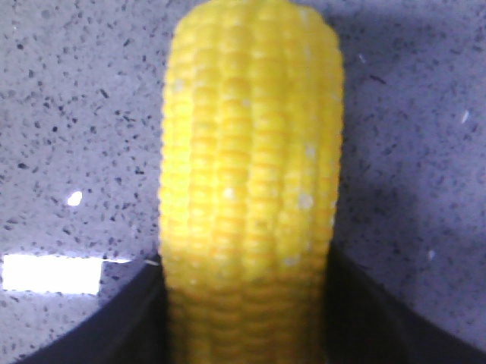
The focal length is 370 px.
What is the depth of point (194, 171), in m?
0.088
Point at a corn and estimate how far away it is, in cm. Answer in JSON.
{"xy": [252, 109], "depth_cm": 8.5}
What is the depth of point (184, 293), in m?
0.091
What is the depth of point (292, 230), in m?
0.088
